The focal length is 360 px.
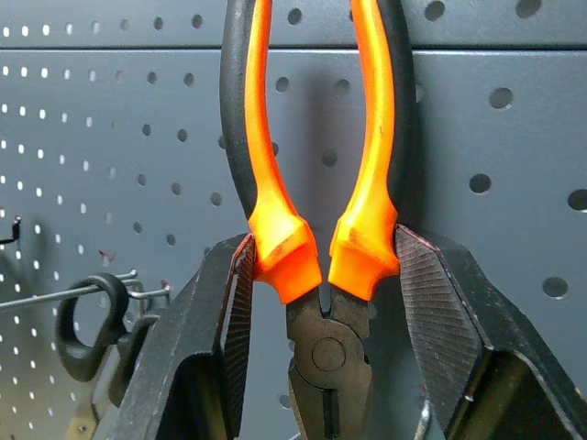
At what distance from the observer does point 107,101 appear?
0.187m

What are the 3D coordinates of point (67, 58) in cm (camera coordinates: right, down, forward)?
(-12.5, -9.0, 20.2)

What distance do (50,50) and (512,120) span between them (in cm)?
24.1

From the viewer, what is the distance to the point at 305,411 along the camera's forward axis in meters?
0.095

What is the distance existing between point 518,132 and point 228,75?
8.3 cm

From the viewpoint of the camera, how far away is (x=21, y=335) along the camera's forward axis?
0.261 m

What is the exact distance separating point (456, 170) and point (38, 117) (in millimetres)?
238

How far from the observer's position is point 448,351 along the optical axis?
6.9 centimetres

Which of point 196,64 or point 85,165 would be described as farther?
point 85,165

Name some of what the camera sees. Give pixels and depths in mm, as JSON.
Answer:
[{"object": "pliers", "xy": [326, 353], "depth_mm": 95}]

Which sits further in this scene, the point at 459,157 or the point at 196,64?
the point at 196,64

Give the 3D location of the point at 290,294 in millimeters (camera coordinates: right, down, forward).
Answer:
(1, 20, 93)

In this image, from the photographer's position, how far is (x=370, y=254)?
9.2 centimetres

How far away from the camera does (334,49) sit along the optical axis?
128 mm

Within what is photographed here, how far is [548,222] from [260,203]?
0.083m

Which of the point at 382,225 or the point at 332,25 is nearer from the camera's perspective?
the point at 382,225

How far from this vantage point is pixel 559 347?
104mm

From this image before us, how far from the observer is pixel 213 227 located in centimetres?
15.9
